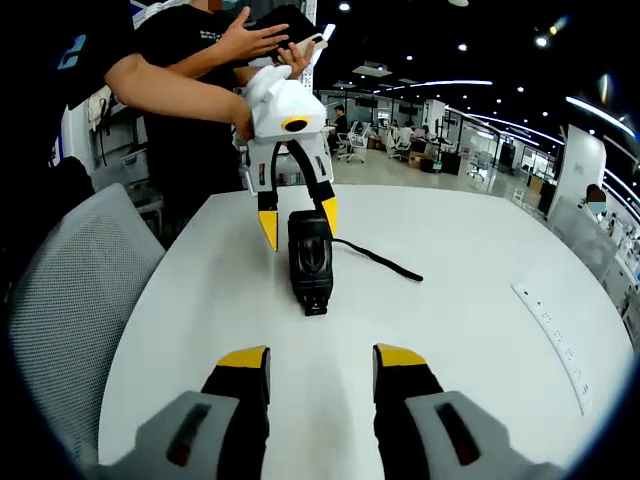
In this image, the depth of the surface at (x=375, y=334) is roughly 0.201 m.
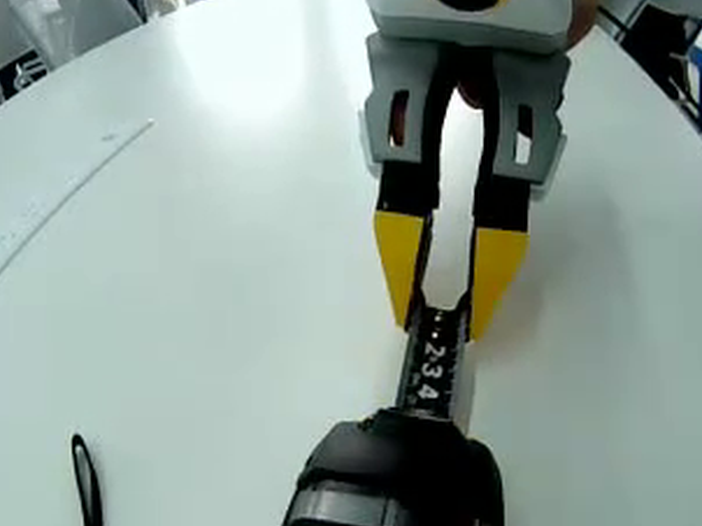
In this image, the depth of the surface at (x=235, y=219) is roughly 0.314 m.
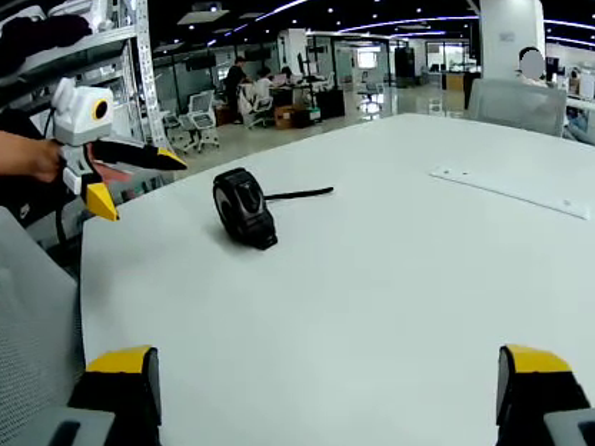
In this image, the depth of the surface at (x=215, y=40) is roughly 5.338 m.
